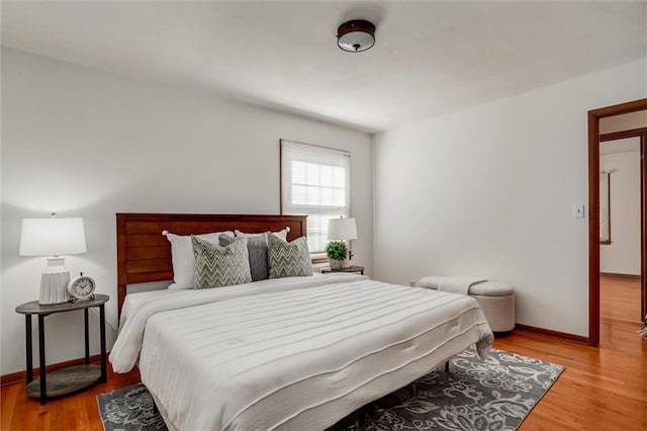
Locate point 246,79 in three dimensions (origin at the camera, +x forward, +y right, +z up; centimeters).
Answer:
(315, -74, 129)

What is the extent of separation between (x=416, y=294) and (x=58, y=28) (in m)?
3.18

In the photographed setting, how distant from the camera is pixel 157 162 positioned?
3.21 metres

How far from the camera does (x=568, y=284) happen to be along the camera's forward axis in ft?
10.8

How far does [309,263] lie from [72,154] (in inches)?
89.3

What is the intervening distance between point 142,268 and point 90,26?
6.29ft

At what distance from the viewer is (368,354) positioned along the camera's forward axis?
1.60 metres

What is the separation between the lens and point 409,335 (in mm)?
1856

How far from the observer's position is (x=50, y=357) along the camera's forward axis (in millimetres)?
2648

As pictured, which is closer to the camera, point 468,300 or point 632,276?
point 468,300

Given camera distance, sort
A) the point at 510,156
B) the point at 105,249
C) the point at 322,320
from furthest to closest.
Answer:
the point at 510,156, the point at 105,249, the point at 322,320

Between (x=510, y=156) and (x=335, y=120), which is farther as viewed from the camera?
(x=335, y=120)

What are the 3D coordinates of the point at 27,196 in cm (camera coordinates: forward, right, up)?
(259, -231, 15)

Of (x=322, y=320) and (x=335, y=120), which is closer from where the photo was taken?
(x=322, y=320)

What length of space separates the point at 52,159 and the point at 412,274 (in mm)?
4228

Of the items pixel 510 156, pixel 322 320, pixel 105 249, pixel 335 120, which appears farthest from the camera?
pixel 335 120

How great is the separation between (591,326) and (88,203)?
469 centimetres

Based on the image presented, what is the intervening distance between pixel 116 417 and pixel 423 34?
327cm

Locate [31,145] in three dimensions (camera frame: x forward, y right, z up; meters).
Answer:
(2.62, -2.31, 0.56)

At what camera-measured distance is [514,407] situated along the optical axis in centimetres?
210

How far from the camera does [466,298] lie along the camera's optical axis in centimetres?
246

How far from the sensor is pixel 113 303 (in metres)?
2.90

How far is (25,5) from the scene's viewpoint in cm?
205
